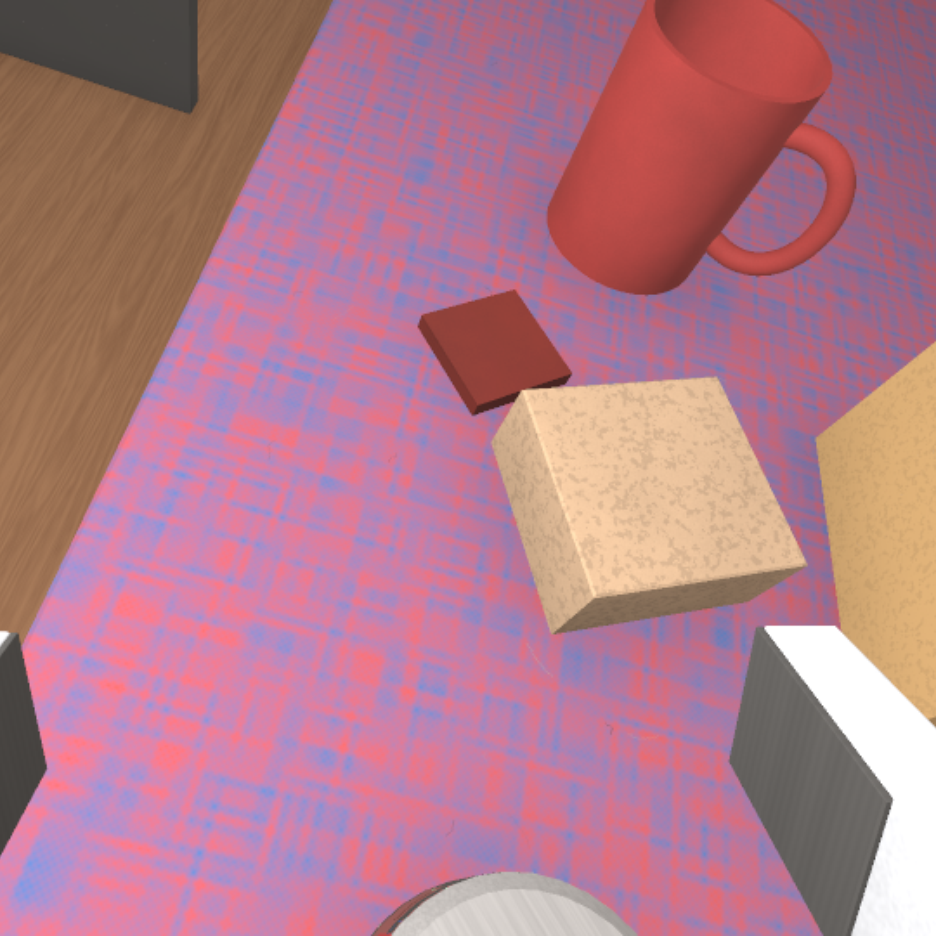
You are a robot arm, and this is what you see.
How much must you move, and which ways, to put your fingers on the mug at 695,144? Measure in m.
right: 0.113, up: 0.062, forward: 0.232
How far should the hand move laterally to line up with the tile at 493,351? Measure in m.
right: 0.041
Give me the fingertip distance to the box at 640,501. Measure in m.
0.177
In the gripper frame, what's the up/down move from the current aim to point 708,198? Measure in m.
up: 0.042
